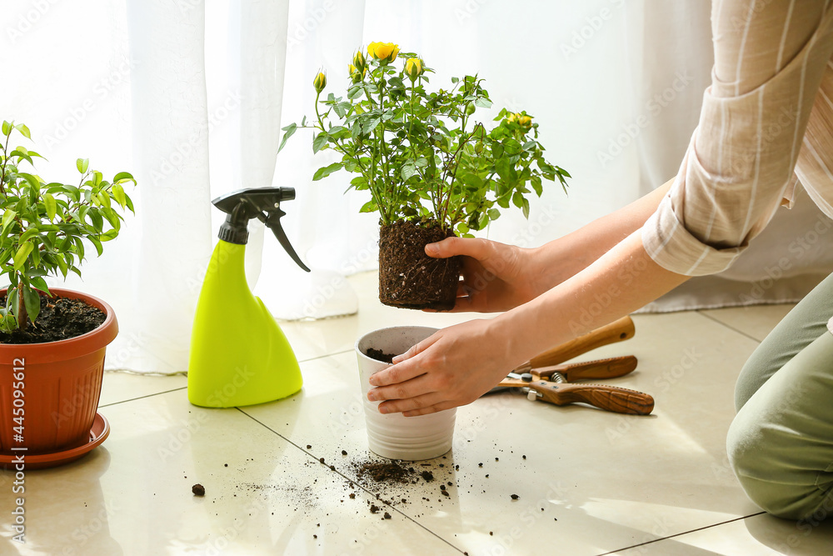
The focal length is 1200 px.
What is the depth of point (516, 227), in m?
1.924
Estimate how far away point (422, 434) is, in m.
1.316
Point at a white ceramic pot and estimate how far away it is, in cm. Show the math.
Position in the image: (396, 424)
Endpoints: (379, 329), (417, 459)
Apparent span = √((417 − 379)² + (459 − 329)²) = 135 px
Actual span ≈ 15.0 cm
Depth = focal length × actual span ÷ apparent span = 1200 × 15.0 ÷ 135 = 133.3 cm
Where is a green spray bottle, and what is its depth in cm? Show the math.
Position in the image: (240, 316)
Endpoints: (233, 406), (248, 189)
Apparent span = √((248 − 233)² + (406 − 189)²) = 218 px
Actual span ≈ 26.1 cm
Depth = focal length × actual span ÷ apparent span = 1200 × 26.1 ÷ 218 = 143.7 cm
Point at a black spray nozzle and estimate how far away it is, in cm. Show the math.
Position in the image: (257, 210)
Endpoints: (213, 200), (309, 269)
Apparent span = √((309 − 213)² + (269 − 200)²) = 118 px
Actual span ≈ 13.9 cm
Depth = focal length × actual span ÷ apparent span = 1200 × 13.9 ÷ 118 = 141.4 cm
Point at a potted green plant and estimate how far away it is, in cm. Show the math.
Position in the image: (424, 165)
Endpoints: (361, 52), (454, 303)
Apparent span = √((454 − 361)² + (303 − 52)²) = 268 px
Actual span ≈ 28.2 cm
Depth = focal length × actual span ÷ apparent span = 1200 × 28.2 ÷ 268 = 126.3 cm
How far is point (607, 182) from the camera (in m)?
1.895
